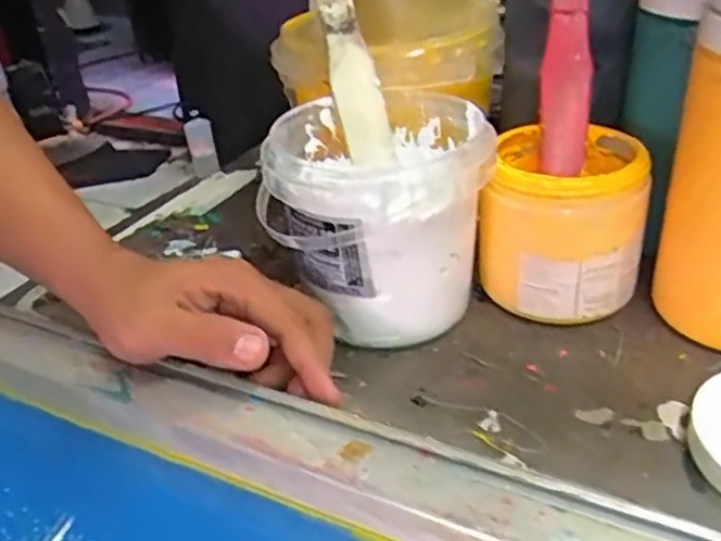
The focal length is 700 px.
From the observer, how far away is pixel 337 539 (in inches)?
11.92

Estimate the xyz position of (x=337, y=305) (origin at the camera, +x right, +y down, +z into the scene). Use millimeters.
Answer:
(-13, 20, 395)

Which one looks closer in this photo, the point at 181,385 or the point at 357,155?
the point at 181,385

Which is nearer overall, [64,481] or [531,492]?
[531,492]

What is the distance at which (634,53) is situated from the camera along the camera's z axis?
444 mm

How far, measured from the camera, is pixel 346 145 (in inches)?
16.50

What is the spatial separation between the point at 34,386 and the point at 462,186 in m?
0.256

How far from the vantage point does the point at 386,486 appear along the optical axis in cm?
29.5

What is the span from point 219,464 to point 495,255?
0.196 meters

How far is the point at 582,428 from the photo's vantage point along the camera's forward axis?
0.348 metres

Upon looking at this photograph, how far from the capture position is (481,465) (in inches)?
11.97

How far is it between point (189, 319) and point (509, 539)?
0.177 m

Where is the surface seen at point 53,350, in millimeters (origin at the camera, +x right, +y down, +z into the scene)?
(-173, 45, 394)

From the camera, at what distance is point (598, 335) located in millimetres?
404

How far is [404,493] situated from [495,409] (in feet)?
0.294

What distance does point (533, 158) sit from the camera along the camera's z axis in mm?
441

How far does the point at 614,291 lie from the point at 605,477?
0.421 feet

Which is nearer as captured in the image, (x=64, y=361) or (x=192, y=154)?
(x=64, y=361)

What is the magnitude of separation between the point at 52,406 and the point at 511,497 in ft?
0.809

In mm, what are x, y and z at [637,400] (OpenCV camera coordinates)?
(143, 67, 363)

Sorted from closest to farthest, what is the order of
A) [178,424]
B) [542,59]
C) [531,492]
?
[531,492] → [178,424] → [542,59]

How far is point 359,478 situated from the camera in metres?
0.297

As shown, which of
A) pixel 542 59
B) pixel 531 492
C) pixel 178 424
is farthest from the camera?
pixel 542 59
